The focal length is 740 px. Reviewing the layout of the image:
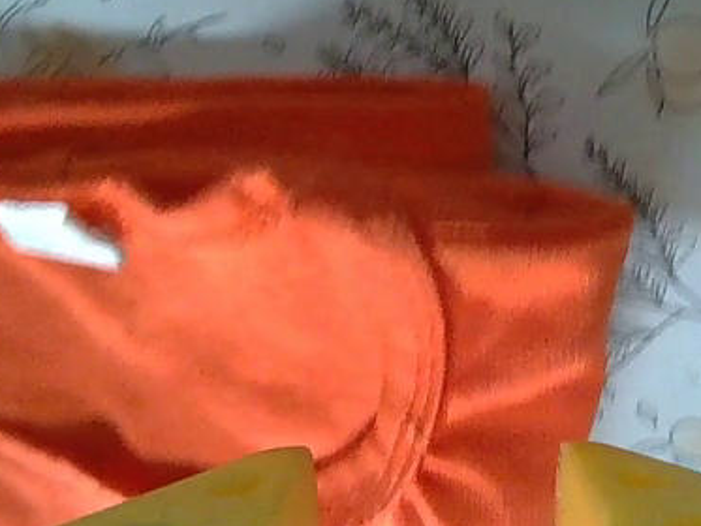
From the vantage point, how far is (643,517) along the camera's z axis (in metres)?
0.070

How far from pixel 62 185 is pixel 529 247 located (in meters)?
0.084

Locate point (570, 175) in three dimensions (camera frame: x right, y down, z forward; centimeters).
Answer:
(3.5, -1.4, 11.5)

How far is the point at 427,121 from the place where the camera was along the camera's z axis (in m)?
0.115

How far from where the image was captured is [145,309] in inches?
5.85

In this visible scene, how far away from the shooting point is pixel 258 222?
0.114 m

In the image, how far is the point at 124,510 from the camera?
0.079 meters

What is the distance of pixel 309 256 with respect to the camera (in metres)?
0.115

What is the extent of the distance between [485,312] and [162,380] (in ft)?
0.267

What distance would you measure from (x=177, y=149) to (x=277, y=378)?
47 millimetres

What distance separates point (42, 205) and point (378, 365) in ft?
0.220

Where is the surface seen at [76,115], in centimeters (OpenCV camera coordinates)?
(-5.0, -2.7, 13.8)

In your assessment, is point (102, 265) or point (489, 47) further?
point (102, 265)

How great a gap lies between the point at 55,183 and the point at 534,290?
8.7cm

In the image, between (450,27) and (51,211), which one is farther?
(51,211)

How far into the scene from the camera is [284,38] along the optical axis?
127 millimetres

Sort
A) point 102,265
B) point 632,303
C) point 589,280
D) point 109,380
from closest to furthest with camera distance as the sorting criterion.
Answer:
point 589,280 → point 632,303 → point 102,265 → point 109,380

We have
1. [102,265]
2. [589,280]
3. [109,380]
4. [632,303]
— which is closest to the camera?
[589,280]

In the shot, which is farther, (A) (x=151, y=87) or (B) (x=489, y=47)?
(A) (x=151, y=87)

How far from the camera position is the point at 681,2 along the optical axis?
96 mm

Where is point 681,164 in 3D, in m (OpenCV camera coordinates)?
(0.050, -0.015, 0.106)

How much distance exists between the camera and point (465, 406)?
11.8 cm

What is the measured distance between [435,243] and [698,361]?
5.4 centimetres
